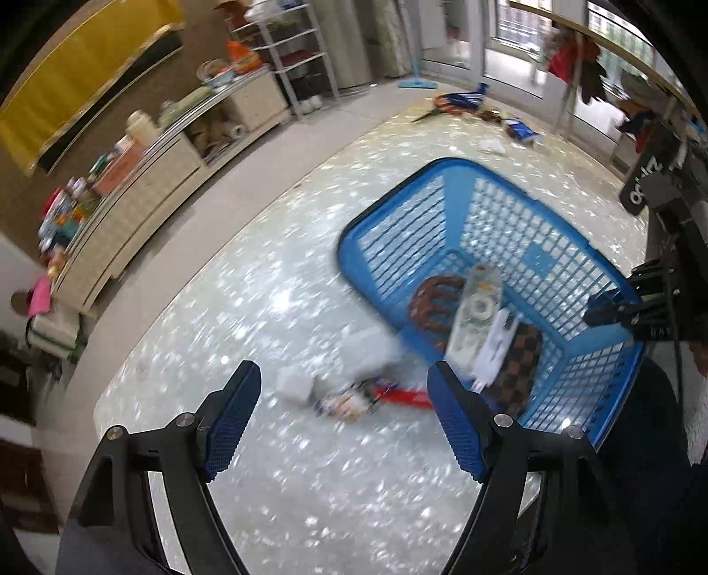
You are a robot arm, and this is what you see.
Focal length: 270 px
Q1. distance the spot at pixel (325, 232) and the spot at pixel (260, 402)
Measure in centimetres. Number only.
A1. 27

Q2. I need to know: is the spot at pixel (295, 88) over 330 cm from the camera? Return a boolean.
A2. False

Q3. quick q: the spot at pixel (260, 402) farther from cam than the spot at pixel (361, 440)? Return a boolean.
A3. True

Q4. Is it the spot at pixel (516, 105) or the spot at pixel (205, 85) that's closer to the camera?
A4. spot at pixel (205, 85)

